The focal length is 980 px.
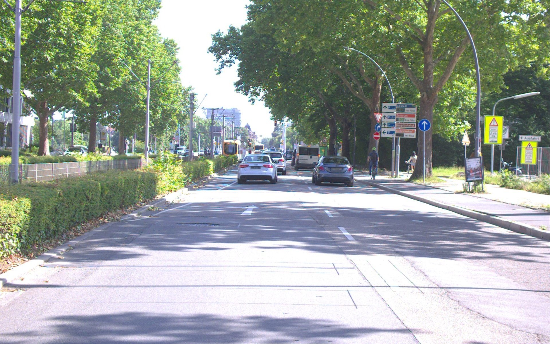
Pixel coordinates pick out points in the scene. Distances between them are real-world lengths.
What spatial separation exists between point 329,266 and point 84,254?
339 centimetres

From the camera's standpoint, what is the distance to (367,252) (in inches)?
563

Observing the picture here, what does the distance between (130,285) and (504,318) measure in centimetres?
394

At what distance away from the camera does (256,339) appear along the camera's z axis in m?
7.71

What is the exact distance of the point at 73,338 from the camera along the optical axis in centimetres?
771

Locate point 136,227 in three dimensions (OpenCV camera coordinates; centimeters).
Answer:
(-239, 102, 1718)

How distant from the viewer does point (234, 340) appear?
25.2ft

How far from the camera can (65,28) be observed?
69659mm

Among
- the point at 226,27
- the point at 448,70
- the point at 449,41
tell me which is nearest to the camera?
the point at 449,41

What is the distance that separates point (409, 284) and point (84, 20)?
6725 cm

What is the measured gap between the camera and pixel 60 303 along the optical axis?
30.5 feet

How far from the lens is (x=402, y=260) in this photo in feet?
44.5

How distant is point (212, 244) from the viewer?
48.7 feet

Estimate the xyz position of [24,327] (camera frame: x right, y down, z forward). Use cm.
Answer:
(-206, 130, 813)

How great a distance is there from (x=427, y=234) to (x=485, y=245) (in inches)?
67.5

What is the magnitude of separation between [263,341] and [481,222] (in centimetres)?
1604

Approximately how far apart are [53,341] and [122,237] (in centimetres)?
800

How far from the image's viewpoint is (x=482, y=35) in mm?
46277

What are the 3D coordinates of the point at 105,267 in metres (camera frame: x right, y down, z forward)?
(-2.04, 1.19, 11.90)

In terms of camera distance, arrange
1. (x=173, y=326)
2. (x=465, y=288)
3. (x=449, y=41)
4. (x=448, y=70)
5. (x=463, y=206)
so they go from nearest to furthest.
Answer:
(x=173, y=326) < (x=465, y=288) < (x=463, y=206) < (x=449, y=41) < (x=448, y=70)

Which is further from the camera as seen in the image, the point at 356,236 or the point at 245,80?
the point at 245,80

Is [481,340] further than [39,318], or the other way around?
[39,318]

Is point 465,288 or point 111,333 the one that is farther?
point 465,288
